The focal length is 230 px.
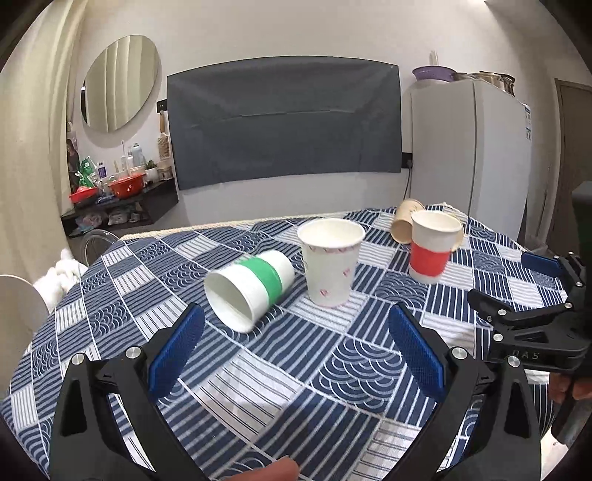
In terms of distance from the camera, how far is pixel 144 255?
40.4 centimetres

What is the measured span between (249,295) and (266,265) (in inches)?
1.91

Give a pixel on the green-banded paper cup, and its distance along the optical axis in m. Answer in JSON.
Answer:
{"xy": [249, 286], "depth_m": 0.212}

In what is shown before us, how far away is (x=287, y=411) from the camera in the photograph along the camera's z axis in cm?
14.9

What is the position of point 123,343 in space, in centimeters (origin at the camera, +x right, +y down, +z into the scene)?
(-21.2, 12.6, 19.9)

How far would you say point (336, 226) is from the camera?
0.27 metres

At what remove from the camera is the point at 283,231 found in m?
0.47

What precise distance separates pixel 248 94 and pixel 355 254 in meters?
0.97

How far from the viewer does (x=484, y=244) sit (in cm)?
36.9

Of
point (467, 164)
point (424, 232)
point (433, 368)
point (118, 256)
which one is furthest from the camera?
point (467, 164)

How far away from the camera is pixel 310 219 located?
1.745 feet

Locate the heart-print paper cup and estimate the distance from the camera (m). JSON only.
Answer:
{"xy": [331, 260], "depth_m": 0.228}

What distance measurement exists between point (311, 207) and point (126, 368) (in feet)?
3.64

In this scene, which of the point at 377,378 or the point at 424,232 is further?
the point at 424,232

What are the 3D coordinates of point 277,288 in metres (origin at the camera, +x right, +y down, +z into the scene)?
(-0.020, 0.052, 0.245)

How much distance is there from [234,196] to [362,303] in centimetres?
93.8

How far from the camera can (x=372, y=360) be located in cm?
19.0

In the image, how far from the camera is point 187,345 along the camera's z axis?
0.283ft

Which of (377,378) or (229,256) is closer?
(377,378)
